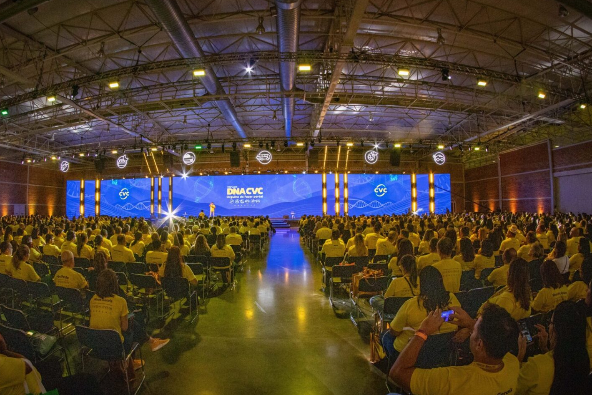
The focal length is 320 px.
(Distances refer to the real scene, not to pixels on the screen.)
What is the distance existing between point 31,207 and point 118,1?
25652 millimetres

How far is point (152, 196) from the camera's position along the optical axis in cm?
2765

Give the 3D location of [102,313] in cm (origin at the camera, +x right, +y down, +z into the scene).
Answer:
(-206, 123, 328)

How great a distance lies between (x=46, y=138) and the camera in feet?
72.4

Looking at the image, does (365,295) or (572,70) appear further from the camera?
(572,70)

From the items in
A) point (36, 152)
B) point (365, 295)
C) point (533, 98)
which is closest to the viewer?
point (365, 295)

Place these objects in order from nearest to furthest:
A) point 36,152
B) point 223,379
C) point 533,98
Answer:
point 223,379
point 533,98
point 36,152

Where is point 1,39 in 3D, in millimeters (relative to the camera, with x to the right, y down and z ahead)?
(-8629, -4610, 9029)

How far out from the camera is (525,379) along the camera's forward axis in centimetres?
218

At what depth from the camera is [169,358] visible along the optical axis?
13.5ft

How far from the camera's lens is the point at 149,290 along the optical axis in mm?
6020

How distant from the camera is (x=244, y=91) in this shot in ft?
45.9

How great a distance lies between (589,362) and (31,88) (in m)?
17.8

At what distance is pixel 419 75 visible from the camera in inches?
561

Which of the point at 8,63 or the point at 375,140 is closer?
the point at 8,63

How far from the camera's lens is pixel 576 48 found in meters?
12.1

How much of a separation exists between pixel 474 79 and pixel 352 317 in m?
13.2

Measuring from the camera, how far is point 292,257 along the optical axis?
12340 mm

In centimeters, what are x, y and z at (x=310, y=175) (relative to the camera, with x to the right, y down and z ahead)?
(111, -179, 2729)

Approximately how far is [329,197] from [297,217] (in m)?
3.22

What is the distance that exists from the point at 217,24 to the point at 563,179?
20897 millimetres

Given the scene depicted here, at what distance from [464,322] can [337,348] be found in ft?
8.11

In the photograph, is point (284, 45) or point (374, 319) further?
point (284, 45)
